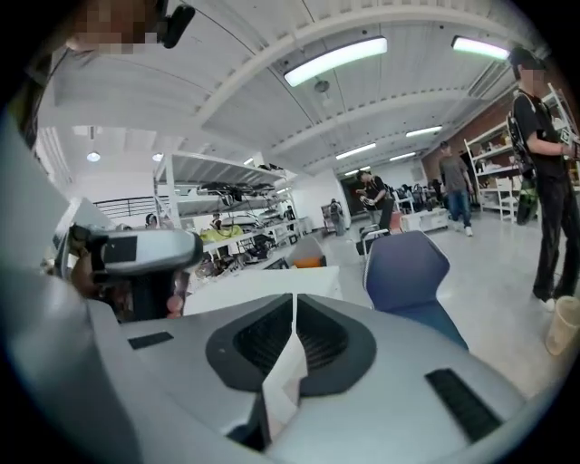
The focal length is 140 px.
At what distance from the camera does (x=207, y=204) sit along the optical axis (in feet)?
4.116

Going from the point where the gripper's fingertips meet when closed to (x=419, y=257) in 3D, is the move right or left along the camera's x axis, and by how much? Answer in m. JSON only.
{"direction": "right", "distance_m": 0.651}

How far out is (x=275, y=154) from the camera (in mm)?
3215

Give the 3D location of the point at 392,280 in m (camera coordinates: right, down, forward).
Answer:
(0.512, 0.276, 0.590)

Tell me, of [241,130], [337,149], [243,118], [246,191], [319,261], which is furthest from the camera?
[337,149]

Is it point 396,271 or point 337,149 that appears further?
point 337,149

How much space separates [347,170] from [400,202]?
2.453 metres

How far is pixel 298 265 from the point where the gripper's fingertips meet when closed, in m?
1.496

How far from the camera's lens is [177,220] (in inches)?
33.11

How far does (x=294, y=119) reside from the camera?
228.0cm

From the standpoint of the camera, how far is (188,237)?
9.2 centimetres

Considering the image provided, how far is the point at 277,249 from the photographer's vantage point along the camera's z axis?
7.438 ft

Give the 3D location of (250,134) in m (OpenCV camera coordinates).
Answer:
(-0.877, -1.894, 2.420)

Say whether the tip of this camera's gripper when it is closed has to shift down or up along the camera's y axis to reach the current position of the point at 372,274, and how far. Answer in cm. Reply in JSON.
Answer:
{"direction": "down", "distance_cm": 18.5}

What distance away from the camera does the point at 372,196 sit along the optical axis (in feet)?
7.780

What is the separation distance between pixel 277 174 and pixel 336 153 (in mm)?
3219

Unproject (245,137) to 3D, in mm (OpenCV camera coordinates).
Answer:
(-991, -1844, 2428)

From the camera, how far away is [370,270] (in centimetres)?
62.4

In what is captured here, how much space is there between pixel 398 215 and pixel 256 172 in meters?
4.126

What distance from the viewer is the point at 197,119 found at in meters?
1.441

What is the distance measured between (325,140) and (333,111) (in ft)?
3.690

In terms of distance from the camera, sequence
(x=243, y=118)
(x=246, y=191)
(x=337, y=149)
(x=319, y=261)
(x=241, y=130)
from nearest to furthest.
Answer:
(x=319, y=261), (x=246, y=191), (x=243, y=118), (x=241, y=130), (x=337, y=149)

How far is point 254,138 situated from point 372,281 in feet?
10.454

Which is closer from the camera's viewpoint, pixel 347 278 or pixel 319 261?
pixel 319 261

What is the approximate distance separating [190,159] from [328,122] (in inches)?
107.66

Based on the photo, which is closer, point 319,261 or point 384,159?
point 319,261

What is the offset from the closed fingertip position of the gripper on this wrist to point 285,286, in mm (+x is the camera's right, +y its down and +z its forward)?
(-28, 223, 495)
